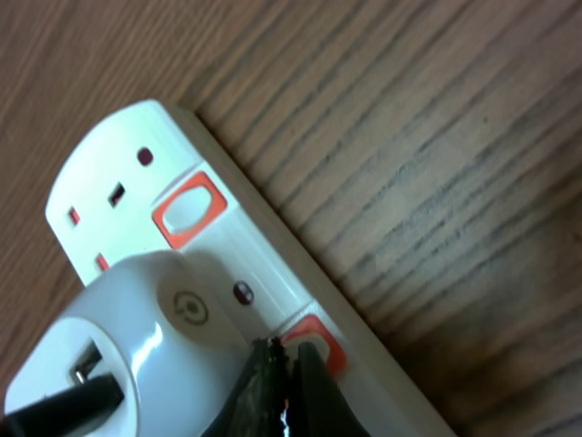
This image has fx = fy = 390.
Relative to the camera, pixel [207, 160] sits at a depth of 12.2 cm.
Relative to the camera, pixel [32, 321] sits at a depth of 19.8 cm.
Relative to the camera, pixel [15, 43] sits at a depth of 19.9 cm.
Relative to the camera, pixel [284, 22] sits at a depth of 12.8 cm.
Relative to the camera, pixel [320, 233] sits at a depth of 12.3 cm.
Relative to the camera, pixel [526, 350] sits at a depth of 9.8 cm.
